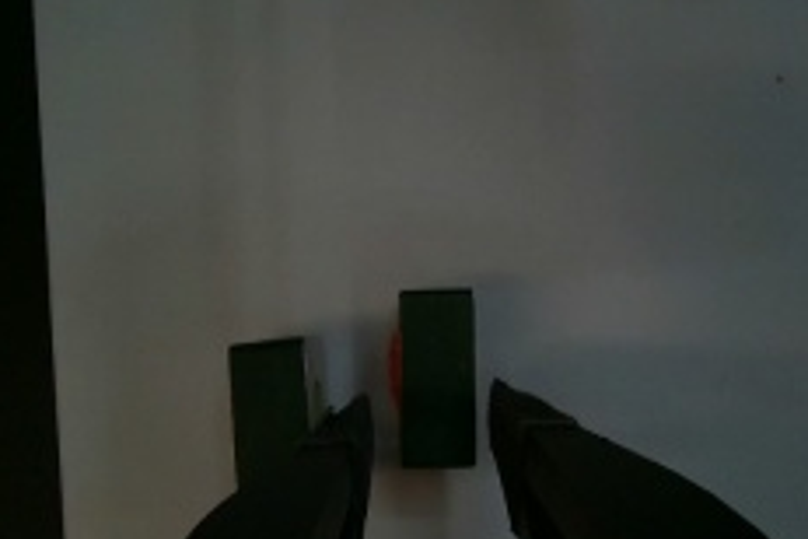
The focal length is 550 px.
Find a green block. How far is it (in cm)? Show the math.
Location: (438, 407)
Edges: (403, 379), (473, 379)
Span in the image = 473 - 403 = 70 px
Actual span ≈ 2.0 cm
Distance = focal length × actual span / span in the image = 550 × 2.0 / 70 = 15.7 cm
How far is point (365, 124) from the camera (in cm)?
18.8
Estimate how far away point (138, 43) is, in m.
0.188
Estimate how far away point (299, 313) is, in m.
0.189
